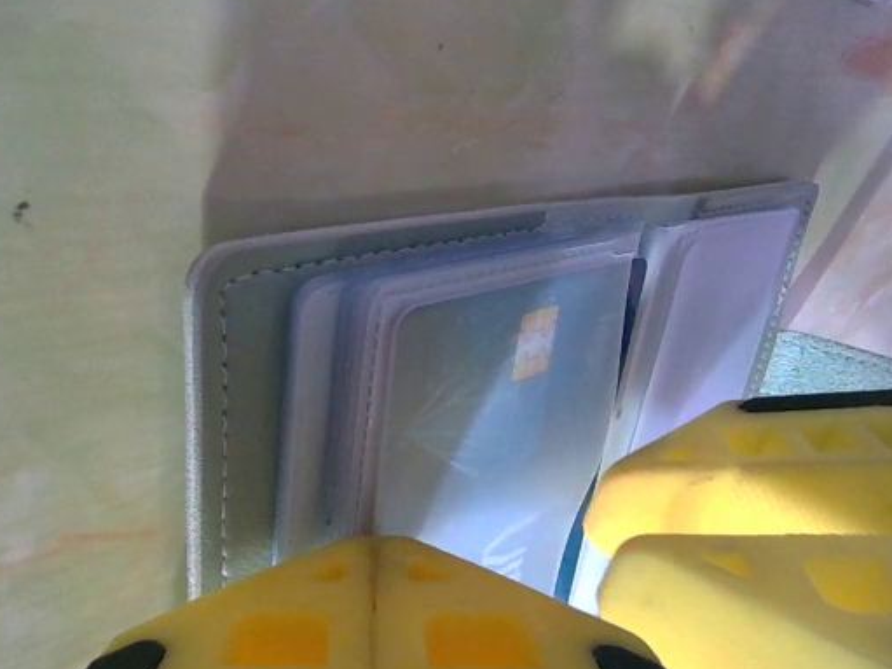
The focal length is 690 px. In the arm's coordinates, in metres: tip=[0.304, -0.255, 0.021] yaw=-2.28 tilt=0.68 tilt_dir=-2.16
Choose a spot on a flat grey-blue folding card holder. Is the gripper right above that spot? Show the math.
Flat grey-blue folding card holder: at (205, 421)
Where the gripper would land: (374, 530)
Error right in the picture ≈ -0.019 m
Error up in the picture ≈ 0.021 m
Picture right, in the arm's axes = (cos(yaw), sin(yaw)) = (cos(-2.28), sin(-2.28)) = (-0.651, -0.759)
Picture up, in the arm's axes = (-sin(yaw), cos(yaw)) = (0.759, -0.651)
Move = error right × picture right + error up × picture up = -0.019 × (-0.651, -0.759) + 0.021 × (0.759, -0.651) = (0.028, 0.001) m
New position = tip + move = (0.304, -0.255) + (0.028, 0.001) = (0.332, -0.254) m
Length of the move = √(0.028² + 0.001²) = 0.028 m
Lined up (within 0.02 m)? 0.028 ≥ 0.02, so no
